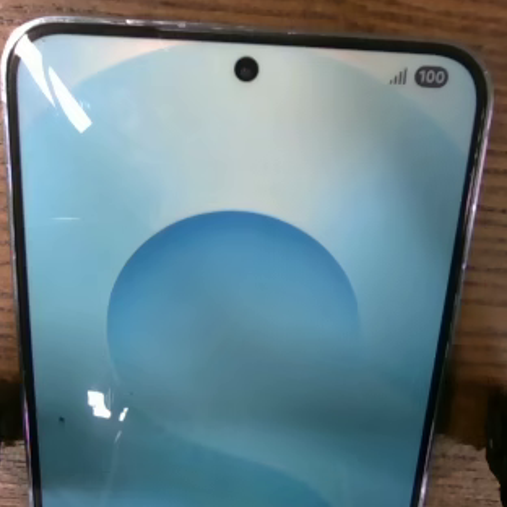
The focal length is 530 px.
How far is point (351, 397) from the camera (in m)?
0.096
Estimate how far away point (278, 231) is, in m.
0.088
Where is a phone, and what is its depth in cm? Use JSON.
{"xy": [244, 163], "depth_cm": 8.6}
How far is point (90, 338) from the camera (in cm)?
9.1
